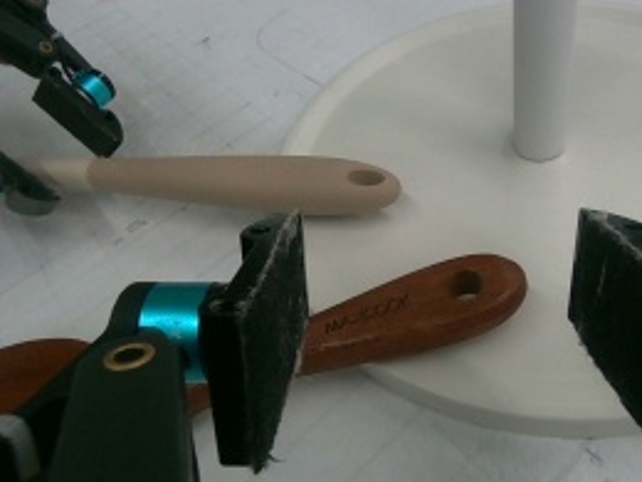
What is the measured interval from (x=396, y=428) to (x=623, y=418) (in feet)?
0.203

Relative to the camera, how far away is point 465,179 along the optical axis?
193 millimetres

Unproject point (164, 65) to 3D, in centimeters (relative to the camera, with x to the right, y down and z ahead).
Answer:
(-9.0, -10.2, 32.3)

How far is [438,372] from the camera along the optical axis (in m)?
0.151

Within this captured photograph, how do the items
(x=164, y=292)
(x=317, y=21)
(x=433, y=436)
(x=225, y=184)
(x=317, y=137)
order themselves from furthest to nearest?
(x=317, y=21), (x=317, y=137), (x=225, y=184), (x=433, y=436), (x=164, y=292)

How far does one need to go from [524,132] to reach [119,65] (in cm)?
25.3

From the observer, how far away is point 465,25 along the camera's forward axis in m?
0.254

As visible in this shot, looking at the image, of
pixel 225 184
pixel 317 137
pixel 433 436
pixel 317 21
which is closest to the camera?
pixel 433 436

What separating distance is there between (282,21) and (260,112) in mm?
86

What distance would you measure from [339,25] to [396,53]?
6.6cm

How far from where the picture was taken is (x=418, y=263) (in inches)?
6.90

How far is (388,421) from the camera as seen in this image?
0.158 m

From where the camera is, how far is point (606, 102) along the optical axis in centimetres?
19.8

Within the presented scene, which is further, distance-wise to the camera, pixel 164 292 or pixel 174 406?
pixel 164 292

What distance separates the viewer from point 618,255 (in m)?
0.080

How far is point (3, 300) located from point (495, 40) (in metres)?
0.238

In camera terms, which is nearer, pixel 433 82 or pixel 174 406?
pixel 174 406

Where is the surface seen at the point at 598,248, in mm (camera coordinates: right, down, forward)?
(47, 1, 87)

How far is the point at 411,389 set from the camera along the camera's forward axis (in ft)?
0.508

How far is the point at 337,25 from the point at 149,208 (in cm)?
15.0

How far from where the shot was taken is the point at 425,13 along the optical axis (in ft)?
0.956

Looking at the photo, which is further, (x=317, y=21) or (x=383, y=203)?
(x=317, y=21)

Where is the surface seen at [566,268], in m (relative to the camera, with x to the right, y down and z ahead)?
(0.076, 0.008, 0.159)
